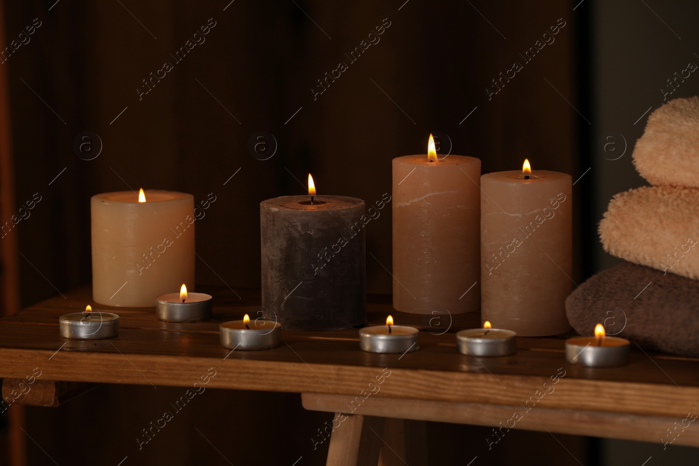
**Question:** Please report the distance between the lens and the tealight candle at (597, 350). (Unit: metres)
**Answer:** Maybe 0.790 metres.

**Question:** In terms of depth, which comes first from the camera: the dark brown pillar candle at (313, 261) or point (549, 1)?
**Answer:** The dark brown pillar candle at (313, 261), I think.

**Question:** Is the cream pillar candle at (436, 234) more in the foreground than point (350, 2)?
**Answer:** Yep

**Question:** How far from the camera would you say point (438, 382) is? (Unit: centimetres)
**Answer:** That's 79.1 centimetres.

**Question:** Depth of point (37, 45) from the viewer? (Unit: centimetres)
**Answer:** Looks like 114.4 centimetres.

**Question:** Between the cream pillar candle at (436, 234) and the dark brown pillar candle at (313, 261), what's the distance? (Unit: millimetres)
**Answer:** Best guess: 99 millimetres.

